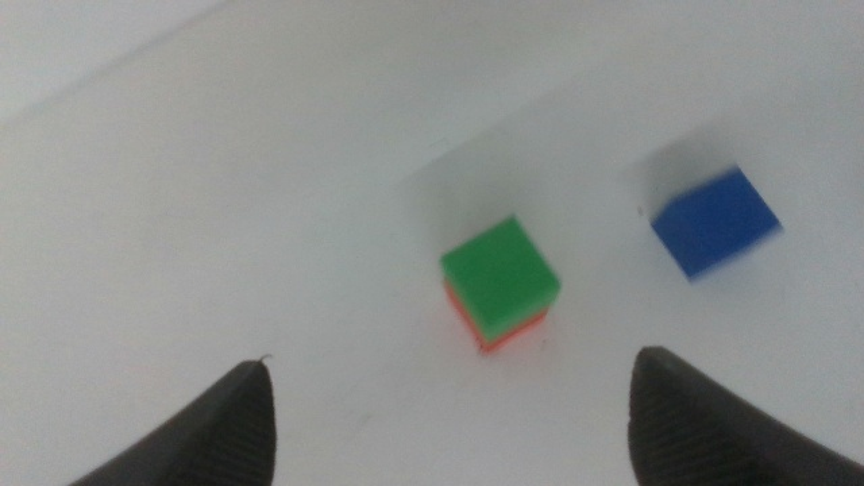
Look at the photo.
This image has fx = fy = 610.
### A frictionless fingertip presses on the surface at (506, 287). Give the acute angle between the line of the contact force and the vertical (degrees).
4°

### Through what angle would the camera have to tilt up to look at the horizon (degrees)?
71°

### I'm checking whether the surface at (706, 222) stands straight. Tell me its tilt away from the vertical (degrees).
79°

